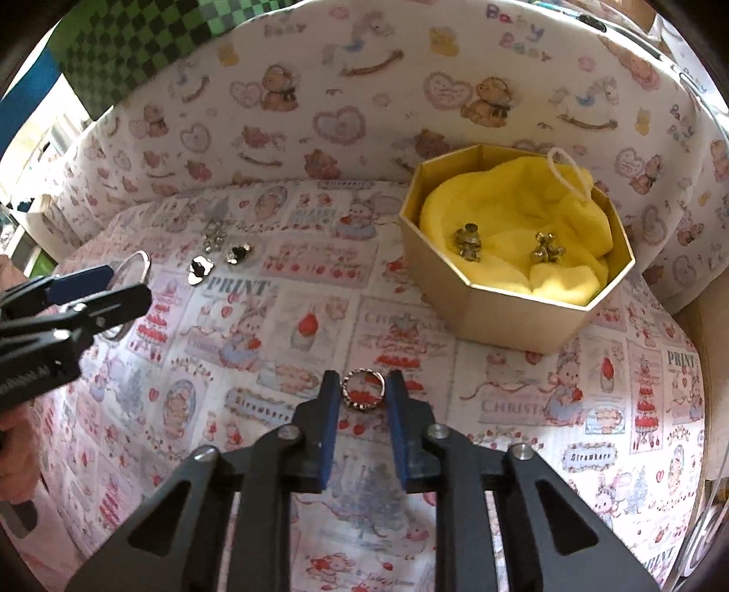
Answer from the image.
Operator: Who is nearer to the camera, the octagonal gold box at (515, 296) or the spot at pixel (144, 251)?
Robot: octagonal gold box at (515, 296)
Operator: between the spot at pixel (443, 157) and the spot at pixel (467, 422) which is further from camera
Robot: spot at pixel (443, 157)
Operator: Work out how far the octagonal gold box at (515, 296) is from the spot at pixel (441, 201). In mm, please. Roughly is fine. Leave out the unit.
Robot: 76
